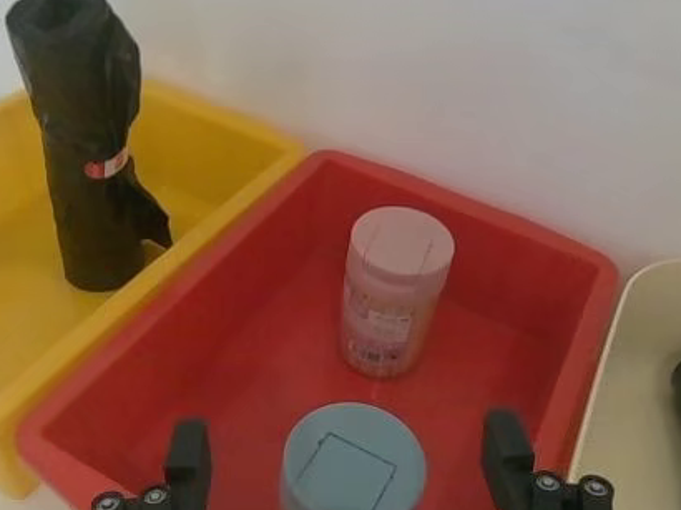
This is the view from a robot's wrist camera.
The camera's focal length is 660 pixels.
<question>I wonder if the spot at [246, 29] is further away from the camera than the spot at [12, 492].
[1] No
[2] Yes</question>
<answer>2</answer>
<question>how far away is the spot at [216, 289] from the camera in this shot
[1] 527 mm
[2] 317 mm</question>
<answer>2</answer>
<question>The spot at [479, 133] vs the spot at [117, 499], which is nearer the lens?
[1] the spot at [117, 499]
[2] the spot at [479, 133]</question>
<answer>1</answer>
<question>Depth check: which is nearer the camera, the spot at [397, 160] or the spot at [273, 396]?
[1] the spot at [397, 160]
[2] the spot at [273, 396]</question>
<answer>2</answer>
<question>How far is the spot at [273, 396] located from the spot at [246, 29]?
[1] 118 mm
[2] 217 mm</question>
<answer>2</answer>
